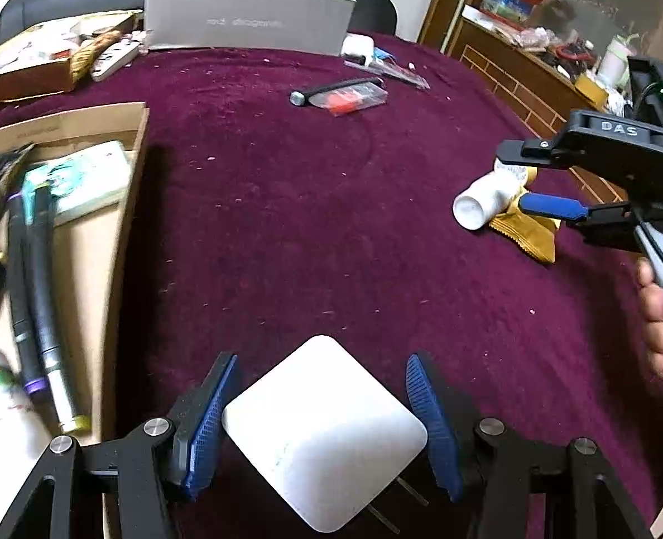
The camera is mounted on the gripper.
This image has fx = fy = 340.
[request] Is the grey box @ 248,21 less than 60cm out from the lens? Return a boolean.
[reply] true
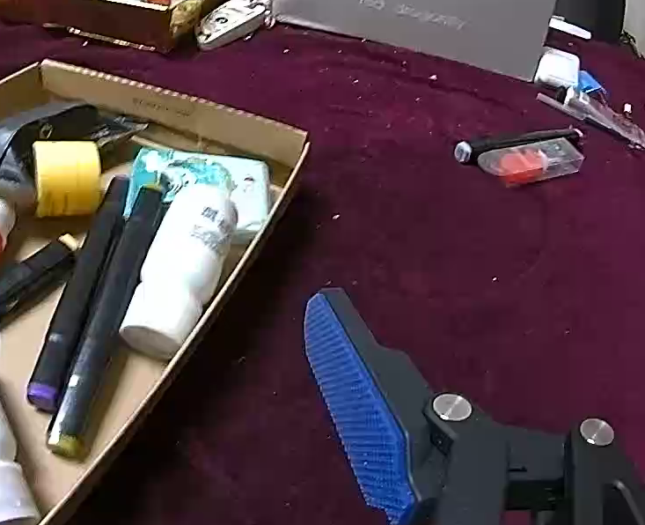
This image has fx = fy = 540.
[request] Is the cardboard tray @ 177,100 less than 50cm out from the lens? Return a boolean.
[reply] true
